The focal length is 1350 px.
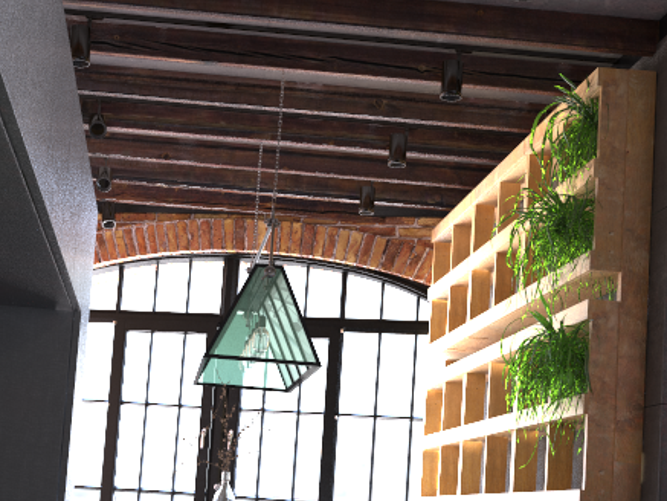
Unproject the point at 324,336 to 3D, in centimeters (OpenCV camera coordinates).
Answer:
(-5, 50, 791)

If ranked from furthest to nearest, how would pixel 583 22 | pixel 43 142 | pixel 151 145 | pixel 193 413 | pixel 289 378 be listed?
pixel 193 413, pixel 151 145, pixel 289 378, pixel 583 22, pixel 43 142

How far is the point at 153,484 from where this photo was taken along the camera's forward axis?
144 feet

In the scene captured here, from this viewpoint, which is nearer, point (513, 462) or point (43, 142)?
point (43, 142)

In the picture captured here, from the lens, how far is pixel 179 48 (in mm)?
5296

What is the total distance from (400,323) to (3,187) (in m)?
5.57

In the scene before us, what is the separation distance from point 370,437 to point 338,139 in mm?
39205

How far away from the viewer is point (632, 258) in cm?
481

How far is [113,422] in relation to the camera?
8.02m

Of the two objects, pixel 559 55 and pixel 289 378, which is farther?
pixel 289 378

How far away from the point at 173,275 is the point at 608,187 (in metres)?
41.0

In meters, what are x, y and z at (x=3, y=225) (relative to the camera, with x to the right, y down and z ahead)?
(-0.67, -0.05, 2.73)

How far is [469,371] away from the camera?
21.4 ft

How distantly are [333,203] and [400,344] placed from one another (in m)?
37.9

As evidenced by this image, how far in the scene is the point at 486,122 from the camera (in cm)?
595

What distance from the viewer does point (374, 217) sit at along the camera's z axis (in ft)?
25.9

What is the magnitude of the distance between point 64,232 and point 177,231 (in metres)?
5.03

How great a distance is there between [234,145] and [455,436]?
1.81m

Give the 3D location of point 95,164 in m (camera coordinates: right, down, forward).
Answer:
(-1.28, -0.47, 7.26)

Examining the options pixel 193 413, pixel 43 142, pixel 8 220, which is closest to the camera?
pixel 43 142

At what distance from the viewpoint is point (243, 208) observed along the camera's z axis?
25.6ft

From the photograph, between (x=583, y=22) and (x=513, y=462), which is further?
(x=513, y=462)

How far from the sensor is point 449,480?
692cm
